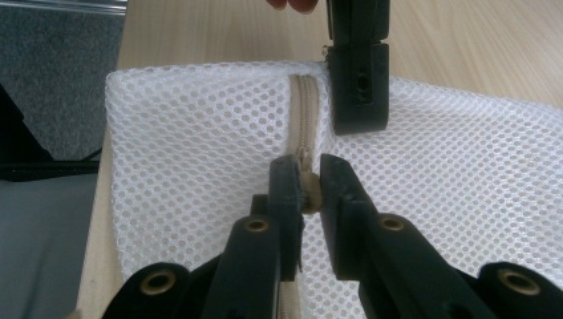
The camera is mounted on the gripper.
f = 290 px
depth from camera for the point at <401, 142>
A rough figure will do. About 15 centimeters
Does the camera see the point at <424, 201> at a greater distance than the point at <116, 28>? Nope
what depth is the point at <559, 181> at
A rough figure will do. About 16 centimeters
The point at <214, 118> further away than the point at <476, 190>? Nope
What's the distance from my viewpoint to the point at <108, 67>? A rough figure will do. About 89 centimeters
how far is it the point at <424, 201> to the point at <116, 28>
A rough figure will do. About 112 centimeters
